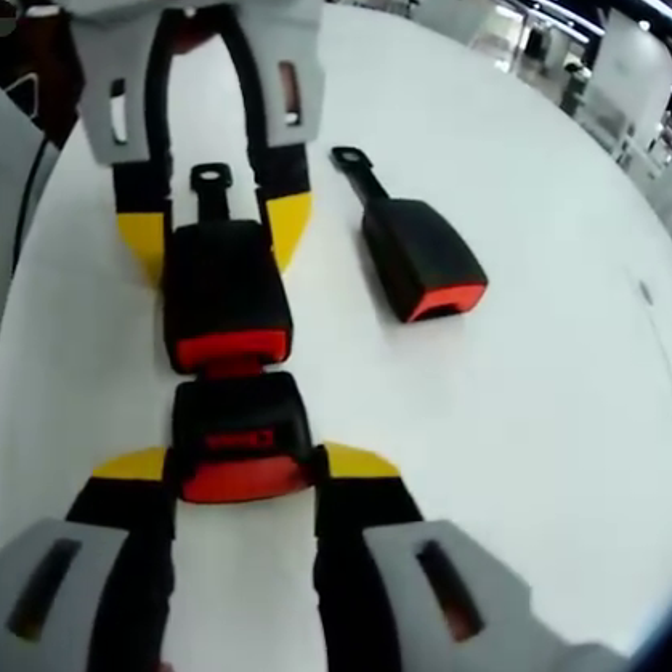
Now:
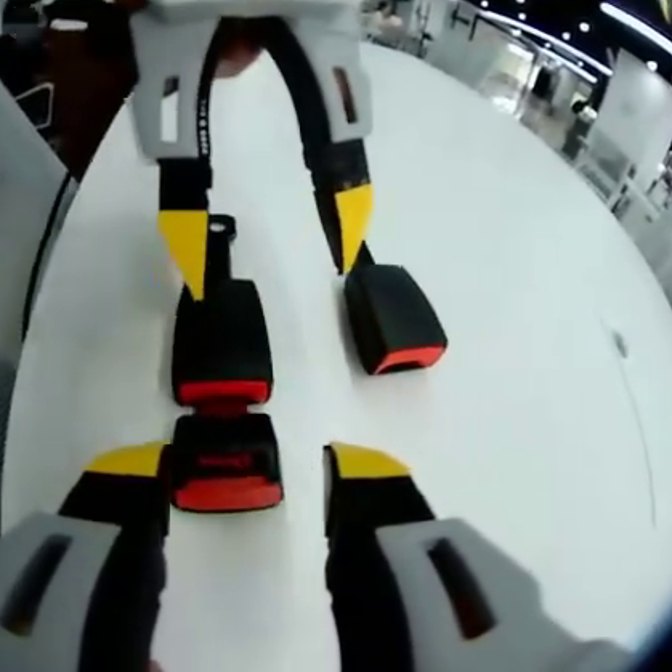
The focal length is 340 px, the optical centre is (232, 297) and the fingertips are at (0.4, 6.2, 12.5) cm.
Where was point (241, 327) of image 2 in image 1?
[247, 272]
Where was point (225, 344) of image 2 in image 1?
[229, 297]
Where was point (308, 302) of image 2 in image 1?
[323, 241]
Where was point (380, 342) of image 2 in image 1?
[415, 281]
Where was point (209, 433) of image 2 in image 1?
[216, 409]
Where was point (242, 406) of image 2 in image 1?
[258, 366]
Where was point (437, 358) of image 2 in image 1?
[476, 299]
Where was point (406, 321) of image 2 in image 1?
[440, 258]
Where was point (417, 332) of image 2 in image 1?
[454, 270]
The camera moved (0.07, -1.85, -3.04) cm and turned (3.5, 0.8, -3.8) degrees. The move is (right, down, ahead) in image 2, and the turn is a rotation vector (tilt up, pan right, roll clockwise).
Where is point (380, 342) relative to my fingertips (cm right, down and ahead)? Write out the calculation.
Match in image 1: (415, 281)
Lens distortion: too large to triangulate
Depth ≈ 17.3 cm
Right of the camera ≈ 8.2 cm
Down from the camera ≈ 2.5 cm
Offset = (right, down, depth) - fingertips = (8.2, 2.5, 17.3) - (0.4, 6.2, 12.5) = (7.8, -3.7, 4.8) cm
Would the fingertips close on that exact spot? no
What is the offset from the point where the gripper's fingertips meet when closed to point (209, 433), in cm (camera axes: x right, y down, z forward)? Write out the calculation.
Match in image 1: (216, 409)
Lens distortion: too large to triangulate
Depth ≈ 14.0 cm
Right of the camera ≈ -1.0 cm
Down from the camera ≈ 6.0 cm
Offset = (right, down, depth) - fingertips = (-1.0, 6.0, 14.0) - (0.4, 6.2, 12.5) = (-1.4, -0.2, 1.5) cm
Would the fingertips close on that exact spot? maybe
